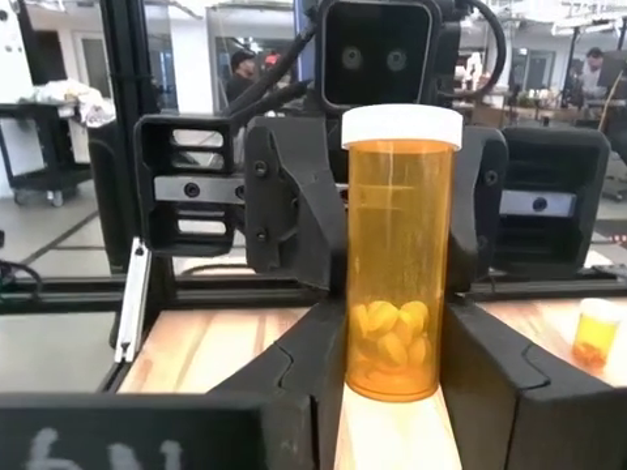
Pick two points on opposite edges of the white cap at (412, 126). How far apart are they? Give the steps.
Actual size ~ 2.7 cm
Edge pixels: (342, 126), (463, 127)
Size in pixels = sqrt((463 - 342)**2 + (127 - 126)**2) = 121 px
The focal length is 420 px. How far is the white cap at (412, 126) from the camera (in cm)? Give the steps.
Depth = focal length * actual size / size in pixels = 420 * 2.7 / 121 = 9.4 cm
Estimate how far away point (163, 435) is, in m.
0.035
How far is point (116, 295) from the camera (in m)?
0.578
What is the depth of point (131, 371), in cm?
46.1
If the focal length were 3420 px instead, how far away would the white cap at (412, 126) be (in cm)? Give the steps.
Depth = focal length * actual size / size in pixels = 3420 * 2.7 / 121 = 76.3 cm
